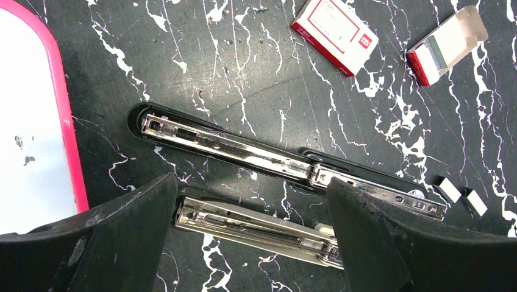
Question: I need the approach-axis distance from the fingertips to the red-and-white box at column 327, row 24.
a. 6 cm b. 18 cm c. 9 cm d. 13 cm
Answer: d

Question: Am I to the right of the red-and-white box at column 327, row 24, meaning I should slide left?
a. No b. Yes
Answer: a

